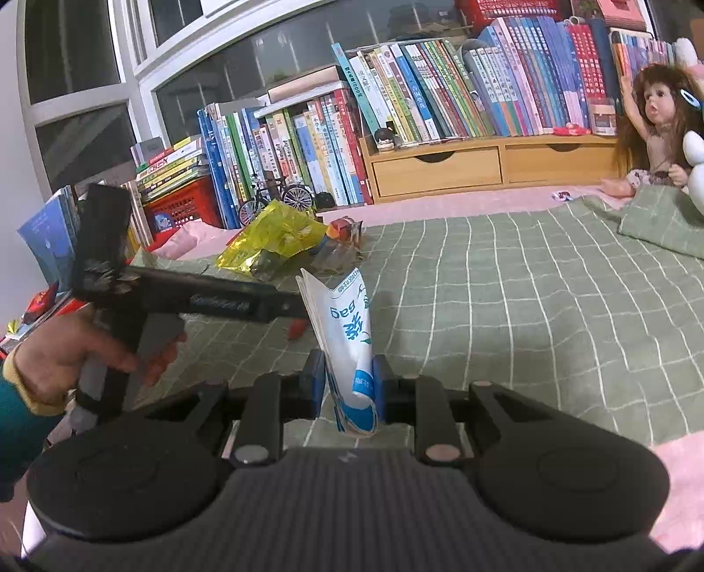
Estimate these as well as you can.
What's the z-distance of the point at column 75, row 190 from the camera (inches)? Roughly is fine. That's 26 in.
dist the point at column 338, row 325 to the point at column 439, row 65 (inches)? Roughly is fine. Roughly 23 in.
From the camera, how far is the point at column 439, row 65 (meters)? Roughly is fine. 0.50 m, roughly.
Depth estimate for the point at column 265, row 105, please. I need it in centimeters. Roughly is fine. Roughly 62 cm.
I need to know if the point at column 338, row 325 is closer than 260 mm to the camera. Yes.
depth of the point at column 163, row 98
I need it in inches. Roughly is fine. The depth is 34 in.
